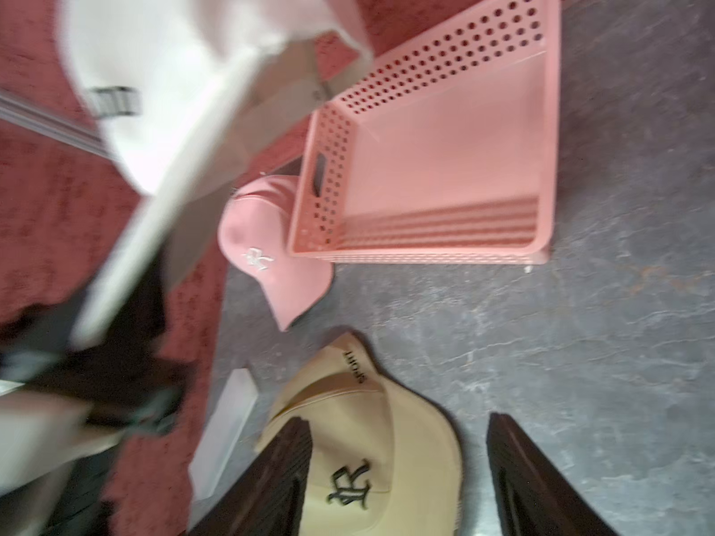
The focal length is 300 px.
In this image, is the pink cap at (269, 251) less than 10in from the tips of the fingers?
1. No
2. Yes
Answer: 1.
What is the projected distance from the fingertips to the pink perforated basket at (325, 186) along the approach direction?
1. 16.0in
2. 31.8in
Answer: 1.
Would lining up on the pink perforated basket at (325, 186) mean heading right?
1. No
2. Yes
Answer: 1.
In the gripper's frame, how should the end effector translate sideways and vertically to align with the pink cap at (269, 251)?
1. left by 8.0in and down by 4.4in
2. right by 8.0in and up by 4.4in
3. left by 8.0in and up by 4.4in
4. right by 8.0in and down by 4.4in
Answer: 1.
